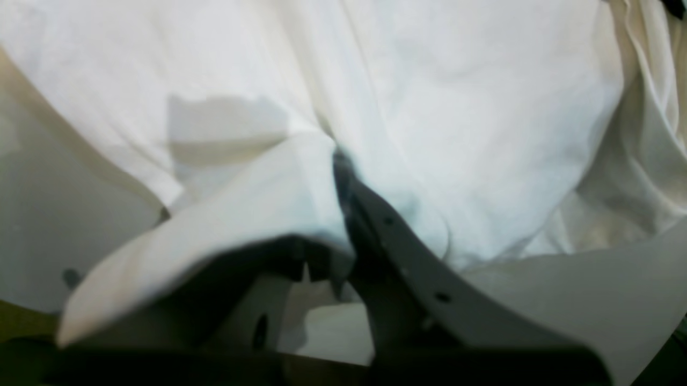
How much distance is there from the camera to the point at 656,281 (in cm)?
20.4

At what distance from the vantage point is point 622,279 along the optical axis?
0.196m

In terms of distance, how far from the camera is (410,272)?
65 mm

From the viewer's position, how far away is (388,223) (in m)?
0.085

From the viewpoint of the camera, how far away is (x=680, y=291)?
0.217 m

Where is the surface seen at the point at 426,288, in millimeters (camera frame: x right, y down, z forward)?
(17, 20, 61)

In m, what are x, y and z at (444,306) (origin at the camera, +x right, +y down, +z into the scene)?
(0.019, 0.021, 0.056)

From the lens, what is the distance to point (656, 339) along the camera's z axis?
24.4cm

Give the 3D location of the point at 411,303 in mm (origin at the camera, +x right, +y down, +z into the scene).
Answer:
(13, 22, 58)

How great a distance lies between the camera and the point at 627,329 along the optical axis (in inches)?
8.90

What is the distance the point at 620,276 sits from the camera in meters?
0.194

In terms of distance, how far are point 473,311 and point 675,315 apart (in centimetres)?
31.2

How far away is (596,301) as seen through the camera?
201mm
